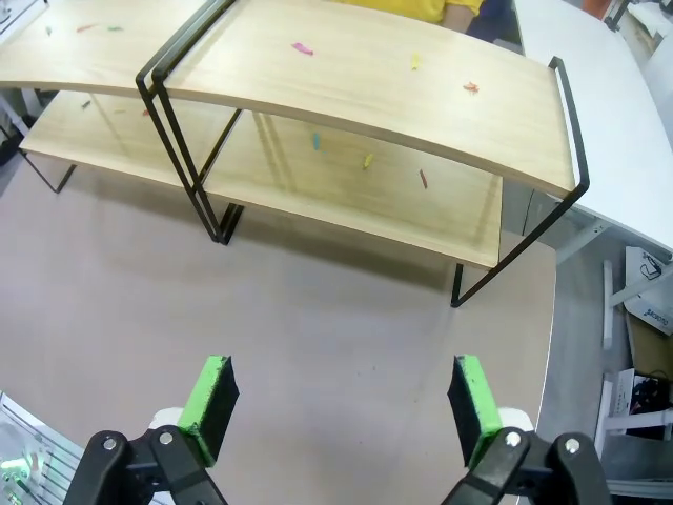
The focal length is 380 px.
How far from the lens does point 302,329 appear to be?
574mm

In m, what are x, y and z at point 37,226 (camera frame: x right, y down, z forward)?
(-0.616, -0.069, 0.604)

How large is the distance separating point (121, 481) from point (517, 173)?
329 millimetres

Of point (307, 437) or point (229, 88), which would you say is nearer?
point (229, 88)

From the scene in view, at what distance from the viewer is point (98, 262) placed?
0.588 meters

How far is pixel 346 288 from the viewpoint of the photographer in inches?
23.75

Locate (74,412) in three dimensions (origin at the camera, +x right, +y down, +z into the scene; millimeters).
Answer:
(-437, 253, 486)

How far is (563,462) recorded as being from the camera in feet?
0.234

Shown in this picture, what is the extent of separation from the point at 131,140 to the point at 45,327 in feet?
1.225

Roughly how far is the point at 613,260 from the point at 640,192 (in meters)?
1.137

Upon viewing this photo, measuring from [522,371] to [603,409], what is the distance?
1.297 m

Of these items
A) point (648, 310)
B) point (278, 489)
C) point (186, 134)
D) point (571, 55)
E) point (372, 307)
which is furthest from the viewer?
point (648, 310)

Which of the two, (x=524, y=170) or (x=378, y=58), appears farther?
(x=378, y=58)

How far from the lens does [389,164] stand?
19.95 inches

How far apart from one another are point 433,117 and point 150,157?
0.399m

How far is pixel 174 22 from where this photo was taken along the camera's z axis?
1.155 feet

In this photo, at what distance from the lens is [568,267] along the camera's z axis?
5.286 feet

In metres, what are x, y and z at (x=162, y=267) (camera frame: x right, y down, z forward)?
(-0.295, 0.012, 0.595)

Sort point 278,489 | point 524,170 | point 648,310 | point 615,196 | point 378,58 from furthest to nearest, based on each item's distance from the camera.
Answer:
point 648,310 > point 615,196 > point 278,489 > point 378,58 > point 524,170

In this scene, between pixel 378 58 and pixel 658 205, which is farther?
pixel 658 205

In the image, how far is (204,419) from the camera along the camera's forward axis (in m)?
0.100

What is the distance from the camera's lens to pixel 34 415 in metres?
0.471

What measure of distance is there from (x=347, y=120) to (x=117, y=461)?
0.286m
